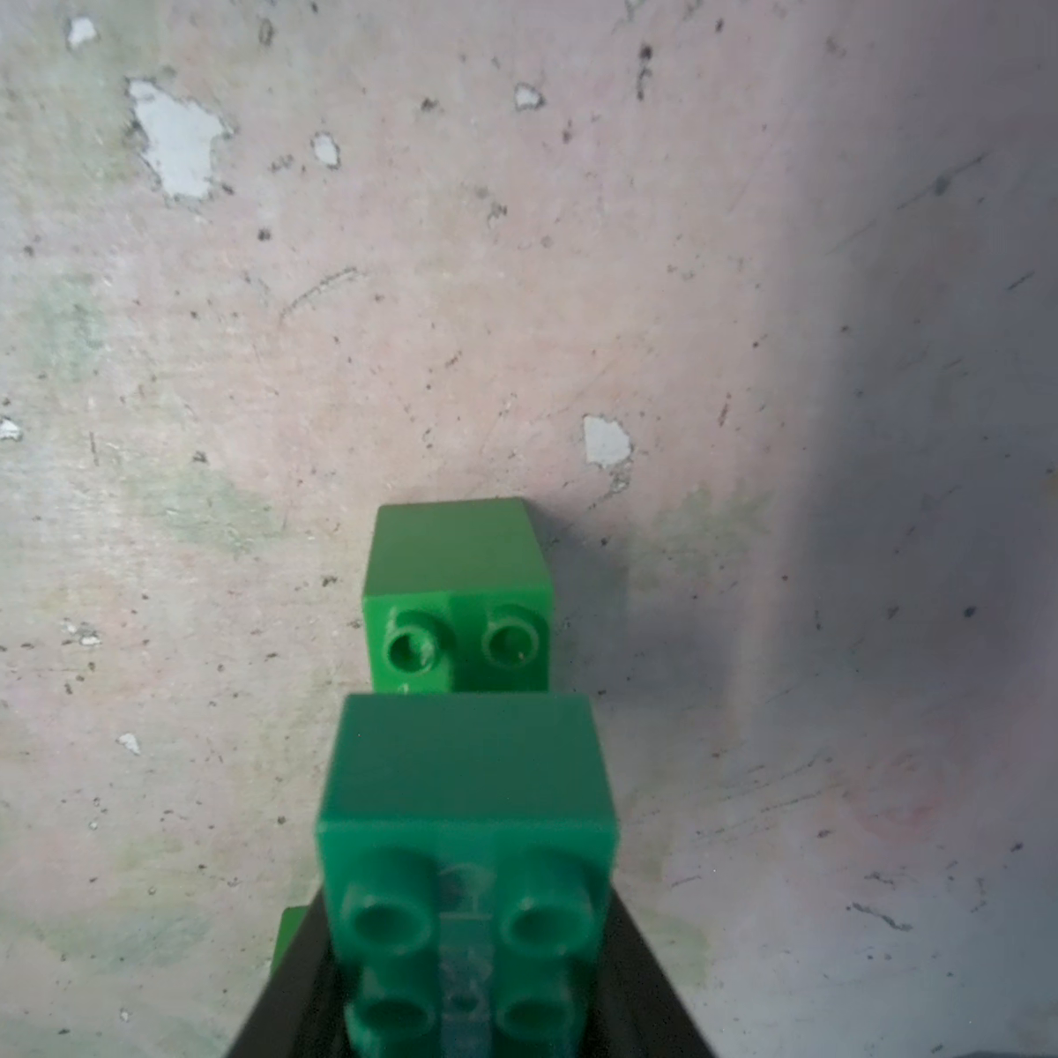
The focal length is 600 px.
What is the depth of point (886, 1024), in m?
0.221
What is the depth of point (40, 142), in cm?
10.4
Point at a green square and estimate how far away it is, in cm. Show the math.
Position in the image: (455, 578)
Edge pixels: (363, 595), (552, 594)
Size in pixels = sqrt((552 - 363)^2 + (595 - 594)^2) = 189 px
True size: about 3.2 cm
Distance = focal length * true size / size in pixels = 600 * 3.2 / 189 = 10.2 cm
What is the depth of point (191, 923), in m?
0.184
